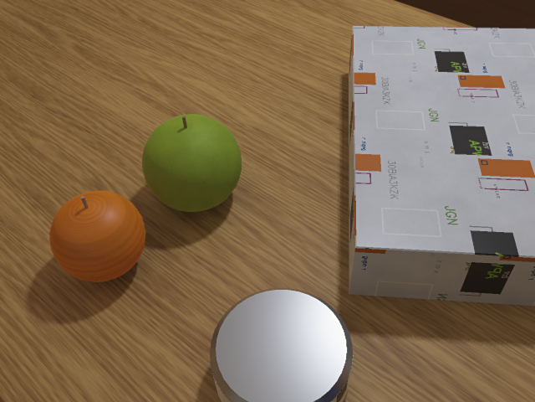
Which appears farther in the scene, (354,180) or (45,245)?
(45,245)

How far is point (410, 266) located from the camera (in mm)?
349

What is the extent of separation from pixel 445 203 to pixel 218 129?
0.173m

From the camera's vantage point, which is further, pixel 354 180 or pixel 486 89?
pixel 486 89

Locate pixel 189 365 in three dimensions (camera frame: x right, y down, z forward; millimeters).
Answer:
(-51, 106, 348)

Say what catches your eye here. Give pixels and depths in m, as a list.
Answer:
- can (281,349): 0.315 m

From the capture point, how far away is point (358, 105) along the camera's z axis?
0.438m

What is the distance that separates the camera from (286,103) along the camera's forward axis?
1.751ft

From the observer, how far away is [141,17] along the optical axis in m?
0.665

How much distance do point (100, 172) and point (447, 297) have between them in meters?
0.305

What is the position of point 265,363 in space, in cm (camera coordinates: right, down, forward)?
(-0.1, 9.4, 30.9)

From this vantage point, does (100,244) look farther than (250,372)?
Yes

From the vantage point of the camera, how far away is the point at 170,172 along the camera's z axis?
15.35 inches

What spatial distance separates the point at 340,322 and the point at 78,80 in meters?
0.405

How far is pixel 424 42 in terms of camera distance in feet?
1.640

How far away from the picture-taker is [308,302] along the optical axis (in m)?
0.336

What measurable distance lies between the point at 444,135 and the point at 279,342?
0.678ft

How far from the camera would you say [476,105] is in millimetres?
433
